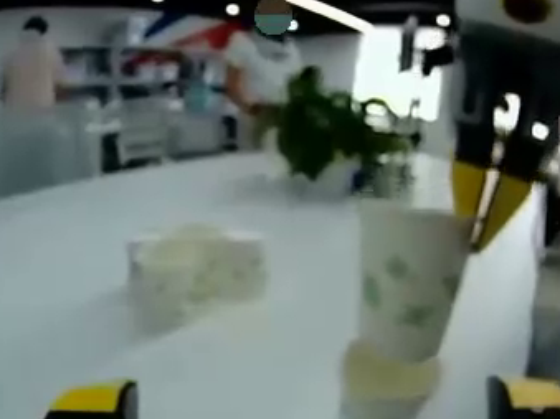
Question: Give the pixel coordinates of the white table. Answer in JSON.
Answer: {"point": [20, 324]}

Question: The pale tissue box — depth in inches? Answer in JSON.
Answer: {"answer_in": 16.4}

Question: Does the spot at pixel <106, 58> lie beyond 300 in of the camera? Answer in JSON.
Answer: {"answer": false}

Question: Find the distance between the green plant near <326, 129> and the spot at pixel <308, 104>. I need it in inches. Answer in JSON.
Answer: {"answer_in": 3.3}

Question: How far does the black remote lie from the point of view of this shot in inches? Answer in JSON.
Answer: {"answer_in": null}

